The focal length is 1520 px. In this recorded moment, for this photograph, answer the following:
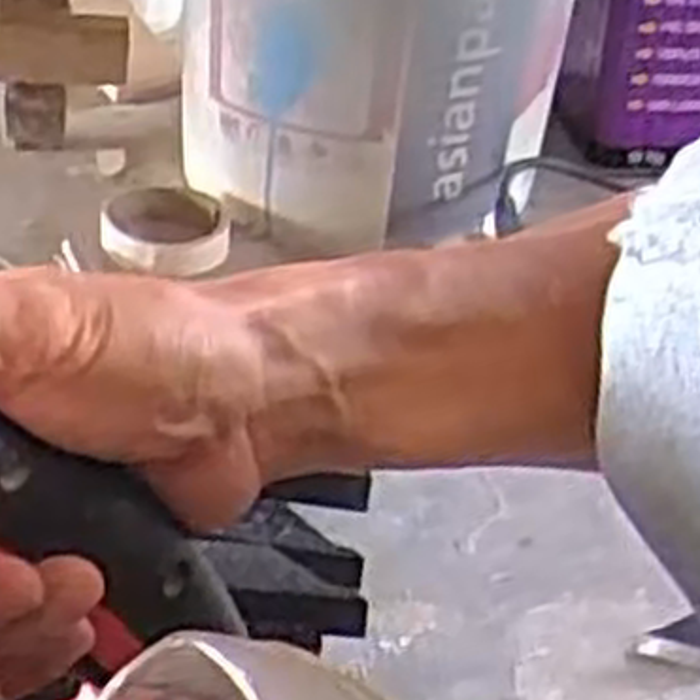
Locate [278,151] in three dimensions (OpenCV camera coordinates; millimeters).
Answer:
(-48, -132, 1016)

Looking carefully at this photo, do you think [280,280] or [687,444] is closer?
[687,444]

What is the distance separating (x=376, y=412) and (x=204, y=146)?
695mm

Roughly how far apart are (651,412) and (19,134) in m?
0.899

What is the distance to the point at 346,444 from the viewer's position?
0.397 meters

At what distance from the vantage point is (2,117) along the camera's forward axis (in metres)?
1.157

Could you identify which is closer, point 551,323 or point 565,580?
point 551,323

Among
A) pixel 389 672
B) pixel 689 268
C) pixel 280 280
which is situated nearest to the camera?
pixel 689 268

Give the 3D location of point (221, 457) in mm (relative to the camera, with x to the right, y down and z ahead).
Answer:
(-31, 26, 370)

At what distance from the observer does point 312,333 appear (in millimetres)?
385

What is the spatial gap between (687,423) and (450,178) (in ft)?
2.367

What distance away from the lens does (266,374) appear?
1.228 ft

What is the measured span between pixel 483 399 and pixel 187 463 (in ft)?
0.301

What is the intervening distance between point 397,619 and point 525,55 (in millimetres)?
420

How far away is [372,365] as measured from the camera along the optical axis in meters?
0.399

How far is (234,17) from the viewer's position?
983mm

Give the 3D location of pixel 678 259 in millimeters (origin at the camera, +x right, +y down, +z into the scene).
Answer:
(69, -19, 330)

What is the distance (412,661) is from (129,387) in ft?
1.446

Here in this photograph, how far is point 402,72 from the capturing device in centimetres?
97.8

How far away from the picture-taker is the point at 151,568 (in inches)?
14.60

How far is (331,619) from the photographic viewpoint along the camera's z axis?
25.41 inches

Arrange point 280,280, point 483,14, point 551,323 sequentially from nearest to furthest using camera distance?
point 280,280
point 551,323
point 483,14
